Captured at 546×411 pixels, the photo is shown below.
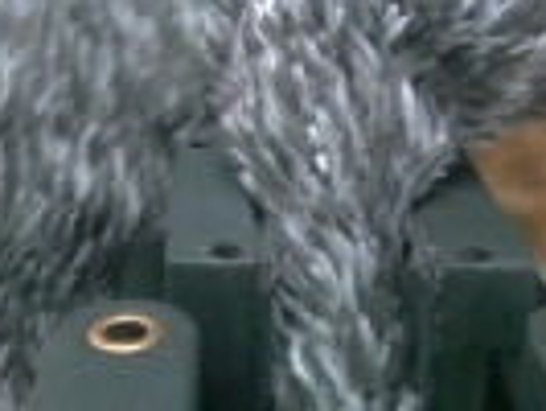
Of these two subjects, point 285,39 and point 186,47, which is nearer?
point 285,39

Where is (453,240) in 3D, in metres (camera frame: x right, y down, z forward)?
(0.017, 0.003, 0.087)

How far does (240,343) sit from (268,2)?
0.120 feet

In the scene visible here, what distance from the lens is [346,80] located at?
93 mm

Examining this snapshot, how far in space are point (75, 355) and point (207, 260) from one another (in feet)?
0.051

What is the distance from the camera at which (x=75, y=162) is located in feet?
0.352

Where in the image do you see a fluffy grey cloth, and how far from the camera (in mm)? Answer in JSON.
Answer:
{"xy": [371, 30], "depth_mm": 93}

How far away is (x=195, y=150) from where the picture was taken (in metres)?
0.103

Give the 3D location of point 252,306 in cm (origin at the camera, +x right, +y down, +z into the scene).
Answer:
(-0.2, 0.9, 8.3)

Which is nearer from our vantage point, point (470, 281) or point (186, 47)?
point (470, 281)

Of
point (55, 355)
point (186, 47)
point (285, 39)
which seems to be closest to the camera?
point (55, 355)

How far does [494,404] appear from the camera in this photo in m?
0.083

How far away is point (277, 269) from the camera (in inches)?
3.50

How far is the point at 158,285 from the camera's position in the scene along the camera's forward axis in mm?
94

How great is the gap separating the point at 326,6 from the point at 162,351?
4.1 cm

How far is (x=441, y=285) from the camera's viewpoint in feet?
0.273

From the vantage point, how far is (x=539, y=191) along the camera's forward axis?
0.577 ft

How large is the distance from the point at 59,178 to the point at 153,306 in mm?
32
